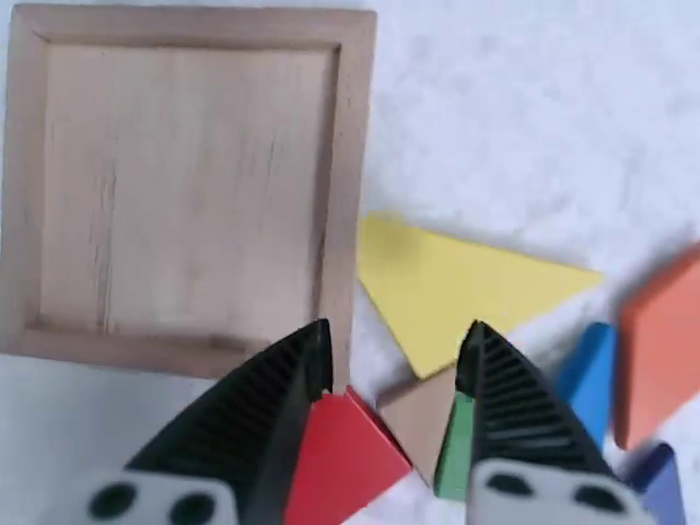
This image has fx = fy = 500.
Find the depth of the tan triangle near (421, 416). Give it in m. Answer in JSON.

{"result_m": 0.172}

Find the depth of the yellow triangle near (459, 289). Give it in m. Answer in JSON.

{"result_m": 0.168}

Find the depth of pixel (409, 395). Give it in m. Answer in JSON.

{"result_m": 0.174}

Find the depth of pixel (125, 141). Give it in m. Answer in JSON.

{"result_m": 0.173}

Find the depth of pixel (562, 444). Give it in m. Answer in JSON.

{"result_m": 0.085}

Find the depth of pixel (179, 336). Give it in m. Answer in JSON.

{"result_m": 0.177}

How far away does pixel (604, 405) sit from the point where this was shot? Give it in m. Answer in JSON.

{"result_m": 0.168}

